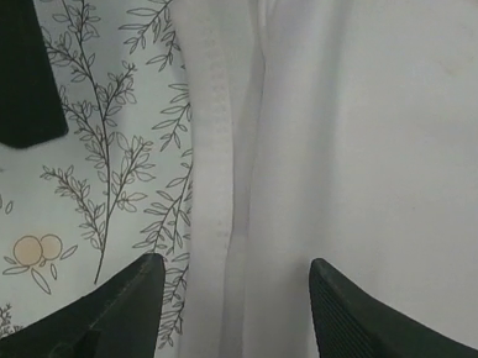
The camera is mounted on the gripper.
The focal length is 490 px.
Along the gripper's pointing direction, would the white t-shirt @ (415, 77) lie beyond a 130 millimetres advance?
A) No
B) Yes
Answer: A
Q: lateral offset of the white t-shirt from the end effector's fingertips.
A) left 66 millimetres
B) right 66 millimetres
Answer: B
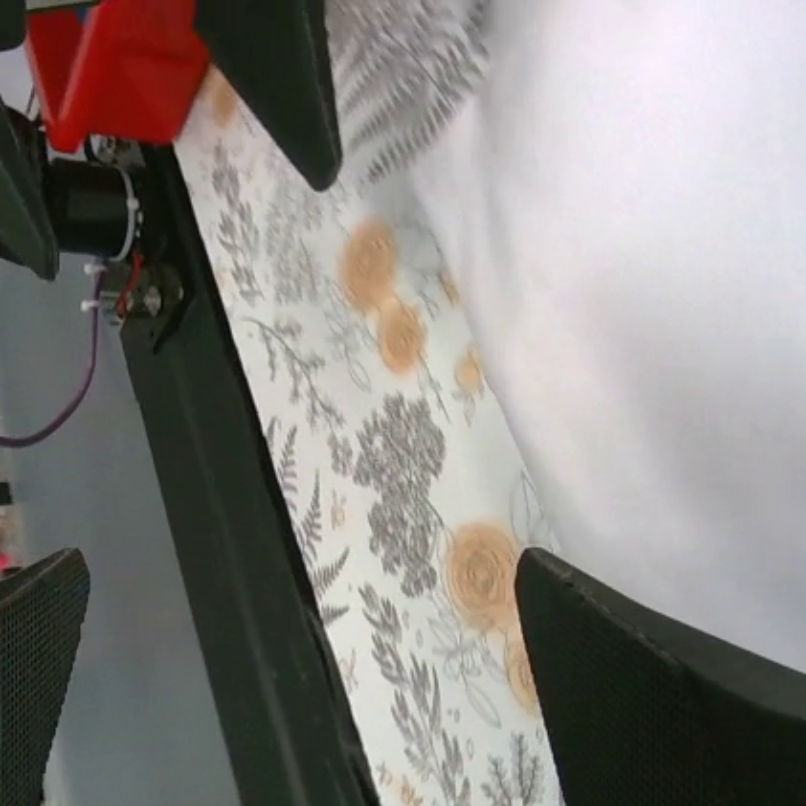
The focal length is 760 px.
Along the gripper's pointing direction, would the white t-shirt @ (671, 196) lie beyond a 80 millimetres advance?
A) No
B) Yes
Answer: B
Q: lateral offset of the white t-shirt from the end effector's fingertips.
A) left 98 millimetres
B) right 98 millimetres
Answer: B
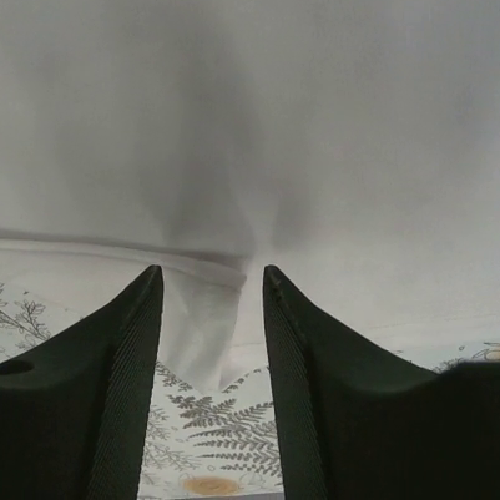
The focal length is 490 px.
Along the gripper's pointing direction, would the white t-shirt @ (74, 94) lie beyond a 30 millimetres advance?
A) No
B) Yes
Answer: A
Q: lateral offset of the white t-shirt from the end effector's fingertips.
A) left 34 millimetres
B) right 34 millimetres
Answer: A
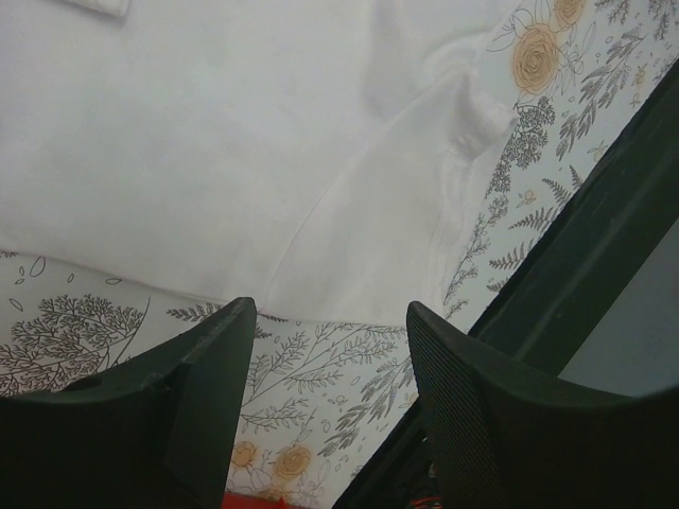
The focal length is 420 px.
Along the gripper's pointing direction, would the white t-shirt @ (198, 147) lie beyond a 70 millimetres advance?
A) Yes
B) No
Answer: A
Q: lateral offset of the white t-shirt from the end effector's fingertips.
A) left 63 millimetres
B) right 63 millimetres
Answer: A
